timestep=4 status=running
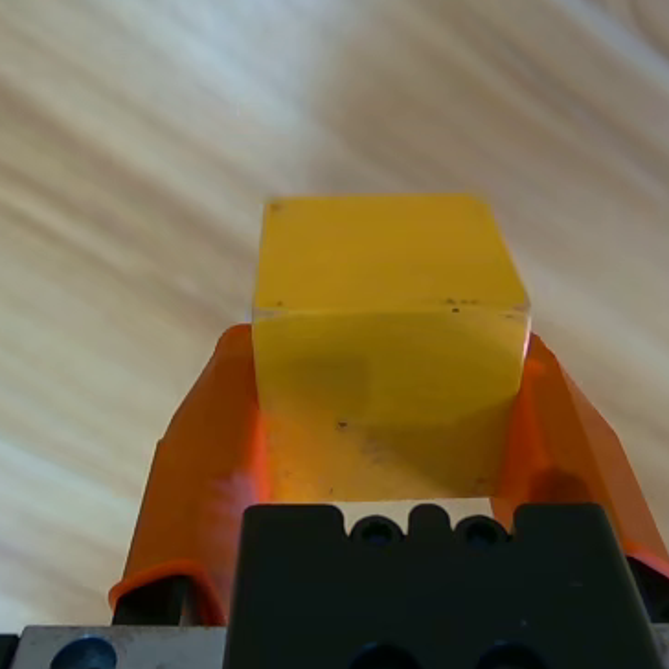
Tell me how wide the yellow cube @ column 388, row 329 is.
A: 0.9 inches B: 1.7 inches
B
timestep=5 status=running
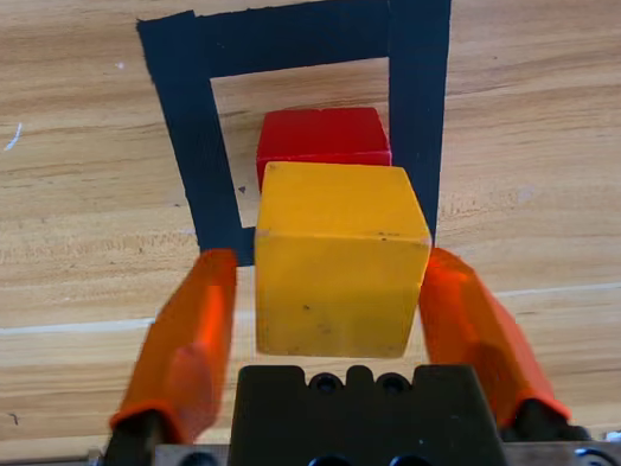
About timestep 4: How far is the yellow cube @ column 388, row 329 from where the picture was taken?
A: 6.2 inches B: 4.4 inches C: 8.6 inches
B
